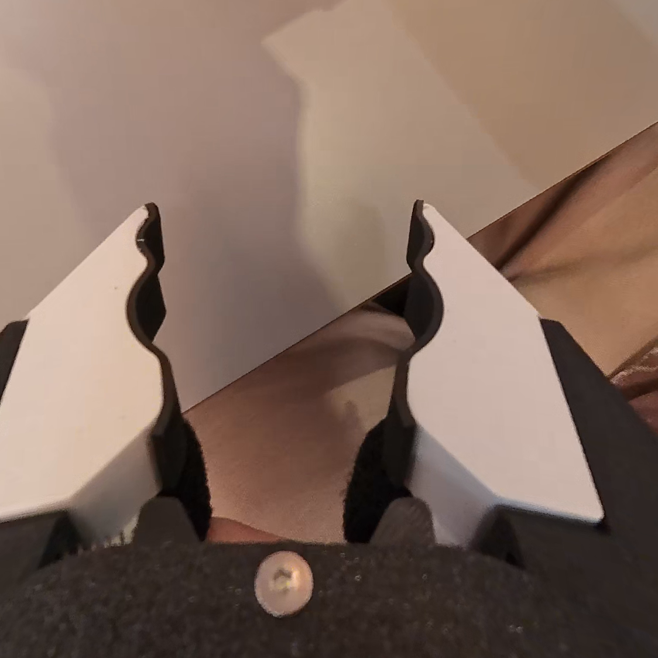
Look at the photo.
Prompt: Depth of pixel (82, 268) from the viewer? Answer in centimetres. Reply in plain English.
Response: Measured from the camera, pixel (82, 268) is 10.0 centimetres away.

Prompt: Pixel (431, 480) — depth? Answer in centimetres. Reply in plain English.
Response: Seen from the camera, pixel (431, 480) lies at a depth of 7.6 centimetres.

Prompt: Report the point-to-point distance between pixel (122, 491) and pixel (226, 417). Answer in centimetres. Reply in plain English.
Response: The real-world distance between pixel (122, 491) and pixel (226, 417) is approximately 13.3 centimetres.

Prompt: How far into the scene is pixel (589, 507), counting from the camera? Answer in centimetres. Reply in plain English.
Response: The range from the camera to pixel (589, 507) is 6.8 centimetres.

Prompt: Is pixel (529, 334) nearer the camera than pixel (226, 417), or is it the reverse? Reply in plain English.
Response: Between pixel (529, 334) and pixel (226, 417), the one more in the foreground is pixel (529, 334).

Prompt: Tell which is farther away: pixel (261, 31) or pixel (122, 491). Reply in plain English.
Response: Comparing pixel (261, 31) with pixel (122, 491), the object at greater depth is pixel (261, 31).

